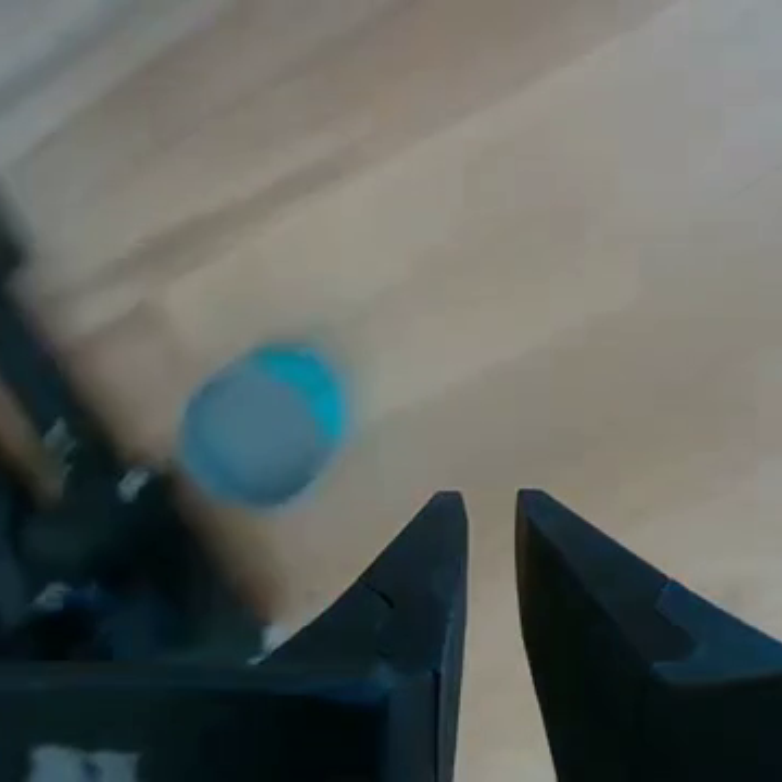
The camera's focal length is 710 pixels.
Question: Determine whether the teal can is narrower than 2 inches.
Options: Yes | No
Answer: No

